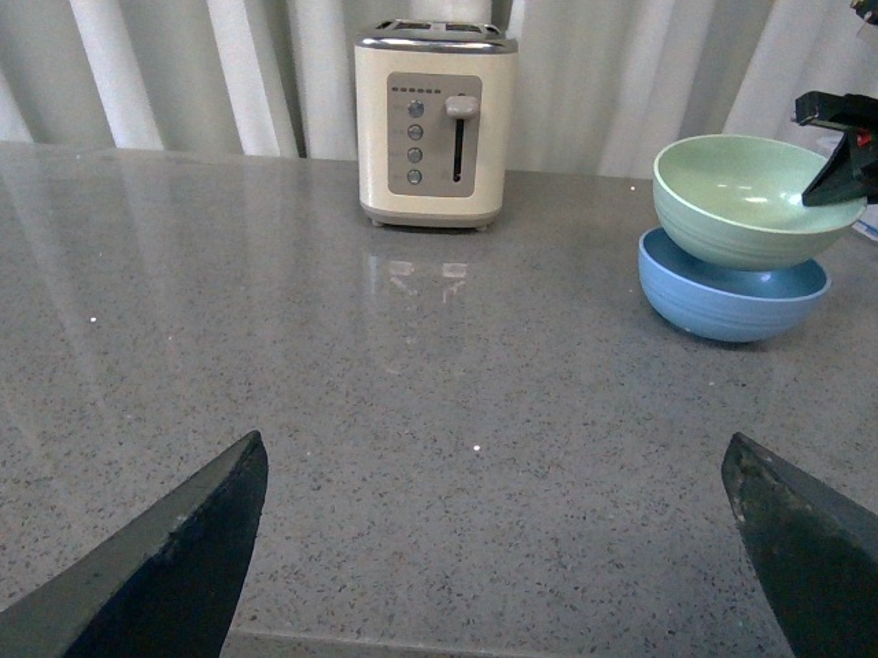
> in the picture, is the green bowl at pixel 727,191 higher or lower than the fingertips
Higher.
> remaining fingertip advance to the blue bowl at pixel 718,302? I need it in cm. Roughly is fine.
~26 centimeters.
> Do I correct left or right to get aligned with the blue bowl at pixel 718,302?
Right.
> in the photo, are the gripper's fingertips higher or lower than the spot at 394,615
Higher.
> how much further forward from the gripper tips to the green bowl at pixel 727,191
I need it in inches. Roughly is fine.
~15 inches.
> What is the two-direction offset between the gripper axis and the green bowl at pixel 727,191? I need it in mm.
231 millimeters to the right, 51 millimeters down.
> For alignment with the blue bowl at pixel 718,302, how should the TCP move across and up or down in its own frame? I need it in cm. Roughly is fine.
18 centimeters to the right, 10 centimeters down.
